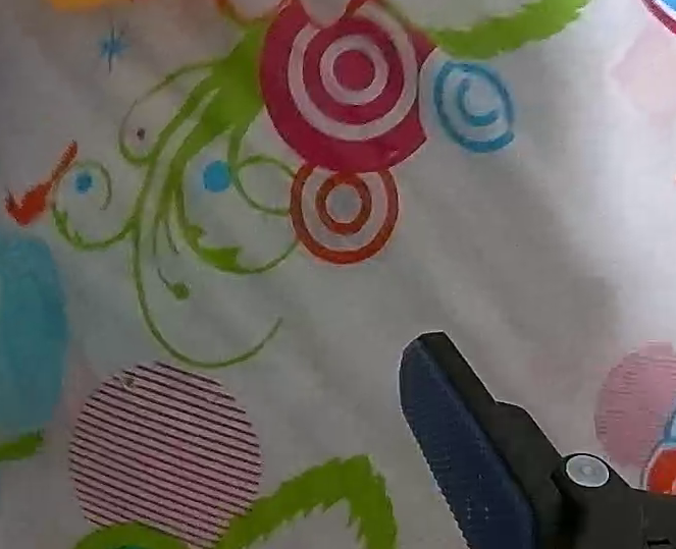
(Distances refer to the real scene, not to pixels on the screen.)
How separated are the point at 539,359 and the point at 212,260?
0.096 m

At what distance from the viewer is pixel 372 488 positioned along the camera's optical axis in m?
0.170

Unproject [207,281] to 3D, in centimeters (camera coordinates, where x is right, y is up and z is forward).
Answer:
(-3.6, -0.2, 17.2)

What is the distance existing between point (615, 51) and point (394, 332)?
10.5cm

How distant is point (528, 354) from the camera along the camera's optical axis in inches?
6.63

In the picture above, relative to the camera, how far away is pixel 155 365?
173 millimetres

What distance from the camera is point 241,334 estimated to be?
0.172 m

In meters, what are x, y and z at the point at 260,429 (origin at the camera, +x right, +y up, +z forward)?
(-0.020, -0.043, 0.171)

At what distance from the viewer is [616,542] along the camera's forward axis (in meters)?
0.071

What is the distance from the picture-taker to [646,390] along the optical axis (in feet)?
0.547

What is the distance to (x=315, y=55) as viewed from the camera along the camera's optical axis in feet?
0.563

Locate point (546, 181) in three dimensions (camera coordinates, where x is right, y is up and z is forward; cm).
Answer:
(5.9, 2.4, 16.9)

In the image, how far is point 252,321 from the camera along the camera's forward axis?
0.564 ft

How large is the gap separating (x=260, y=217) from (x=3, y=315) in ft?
0.241

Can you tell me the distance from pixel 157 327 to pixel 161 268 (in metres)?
0.017

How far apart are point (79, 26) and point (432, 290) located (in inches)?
5.30

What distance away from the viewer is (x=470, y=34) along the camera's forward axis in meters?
0.170

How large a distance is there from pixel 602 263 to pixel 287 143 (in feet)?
0.316
